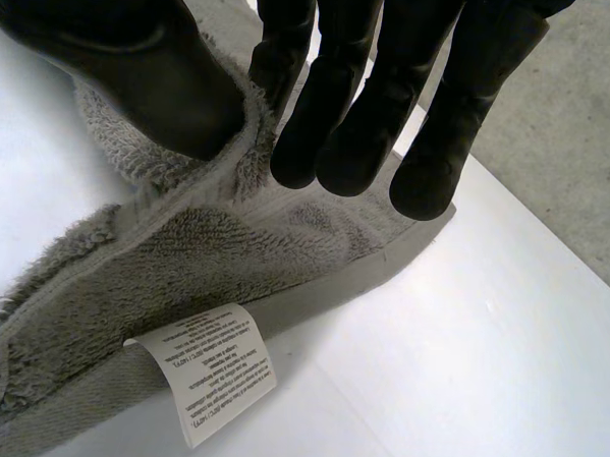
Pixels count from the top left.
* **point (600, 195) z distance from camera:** 562 mm
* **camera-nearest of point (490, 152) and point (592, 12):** point (592, 12)
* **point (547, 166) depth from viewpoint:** 586 mm
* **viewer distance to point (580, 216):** 580 mm
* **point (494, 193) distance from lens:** 568 mm
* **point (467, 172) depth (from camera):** 571 mm
